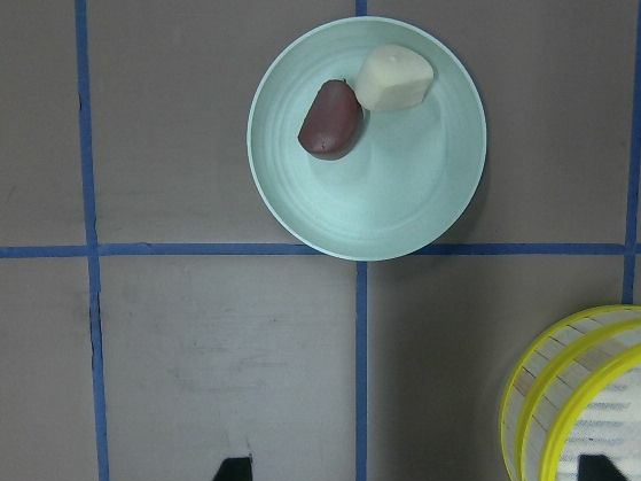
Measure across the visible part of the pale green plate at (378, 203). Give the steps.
Real span ≈ 19.9 cm
Edge pixels: (248, 138), (485, 138)
Span in the image = 485 - 248 = 237 px
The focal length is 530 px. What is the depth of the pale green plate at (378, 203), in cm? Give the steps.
Distance from the camera = focal length * real span / span in the image = 530 * 19.9 / 237 = 44.5 cm
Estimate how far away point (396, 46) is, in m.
0.434
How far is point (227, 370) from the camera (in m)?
0.488
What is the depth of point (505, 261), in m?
0.479
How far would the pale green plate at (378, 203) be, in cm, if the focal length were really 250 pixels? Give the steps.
Distance from the camera = focal length * real span / span in the image = 250 * 19.9 / 237 = 21.0 cm
